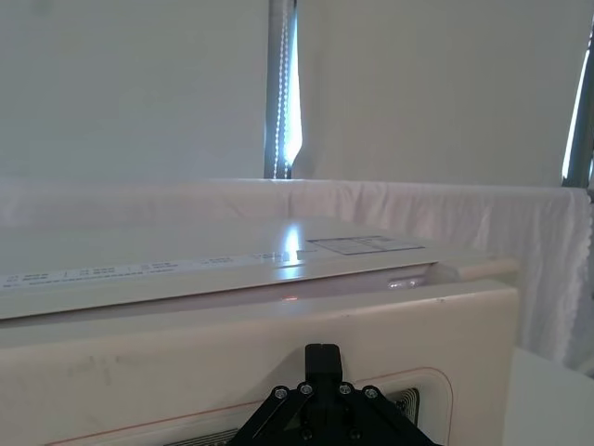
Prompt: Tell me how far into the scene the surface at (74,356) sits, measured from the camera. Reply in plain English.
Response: The surface at (74,356) appears at a camera distance of 15.6 cm.

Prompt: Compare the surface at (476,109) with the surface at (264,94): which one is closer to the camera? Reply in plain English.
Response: Of the two, the surface at (476,109) and the surface at (264,94), the one nearest the camera is the surface at (264,94).

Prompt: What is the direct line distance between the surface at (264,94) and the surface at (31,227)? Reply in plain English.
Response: The surface at (31,227) lies at a distance from the surface at (264,94) of about 52.6 cm.

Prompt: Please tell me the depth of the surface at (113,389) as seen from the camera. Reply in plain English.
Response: The surface at (113,389) sits 16.0 cm from the camera.

